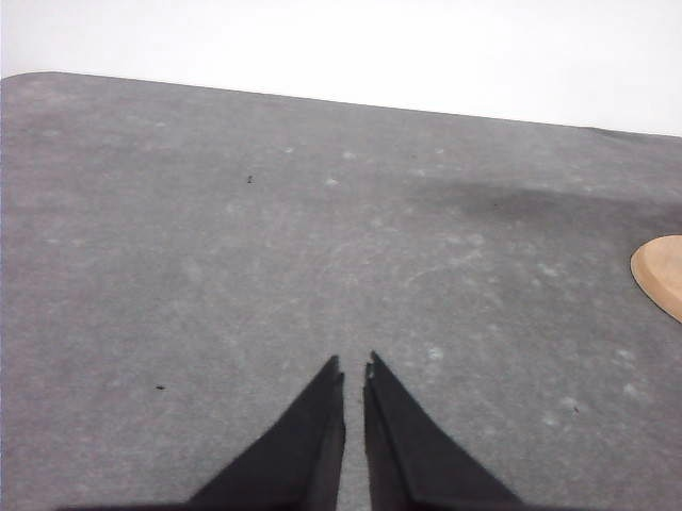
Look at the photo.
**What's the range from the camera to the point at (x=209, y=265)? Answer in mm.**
~336 millimetres.

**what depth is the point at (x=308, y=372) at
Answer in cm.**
~26.6 centimetres.

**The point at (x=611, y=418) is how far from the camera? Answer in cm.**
~26.4 centimetres.

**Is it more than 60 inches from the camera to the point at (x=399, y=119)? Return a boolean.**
False

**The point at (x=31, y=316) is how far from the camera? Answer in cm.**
~27.7 centimetres.

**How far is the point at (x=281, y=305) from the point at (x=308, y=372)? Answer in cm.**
~5.9 centimetres.

